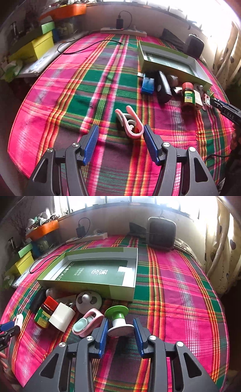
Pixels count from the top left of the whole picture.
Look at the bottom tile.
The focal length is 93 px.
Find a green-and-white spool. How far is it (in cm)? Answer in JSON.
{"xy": [119, 321], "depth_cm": 10.8}
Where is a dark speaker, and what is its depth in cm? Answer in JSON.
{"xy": [161, 233], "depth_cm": 26.2}
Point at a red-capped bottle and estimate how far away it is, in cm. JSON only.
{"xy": [45, 312], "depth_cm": 11.4}
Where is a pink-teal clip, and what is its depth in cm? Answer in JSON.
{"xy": [87, 322], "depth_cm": 11.5}
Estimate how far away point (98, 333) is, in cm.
8.5
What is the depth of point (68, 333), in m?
0.12
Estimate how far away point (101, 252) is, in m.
0.24
